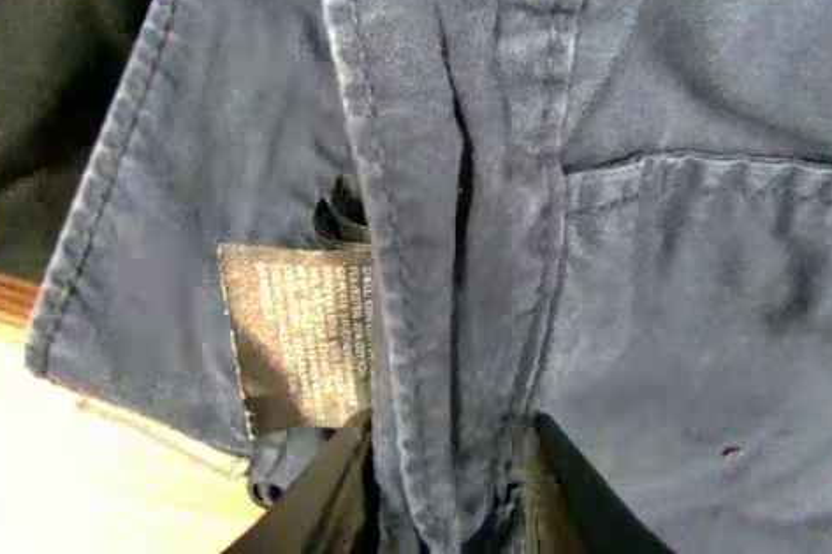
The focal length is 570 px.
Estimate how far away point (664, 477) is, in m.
0.155
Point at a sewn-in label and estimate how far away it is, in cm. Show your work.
Pixel: (298, 291)
Endpoints: (294, 249), (308, 425)
Span in the image = √((308 − 294)² + (425 − 249)²) = 177 px
Actual span ≈ 4.2 cm
Distance from the camera = focal length × actual span / span in the image = 570 × 4.2 / 177 = 13.5 cm
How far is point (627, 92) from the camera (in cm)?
13.7
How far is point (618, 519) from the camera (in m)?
0.061
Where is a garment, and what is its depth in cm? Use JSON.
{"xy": [664, 116], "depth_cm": 13.9}
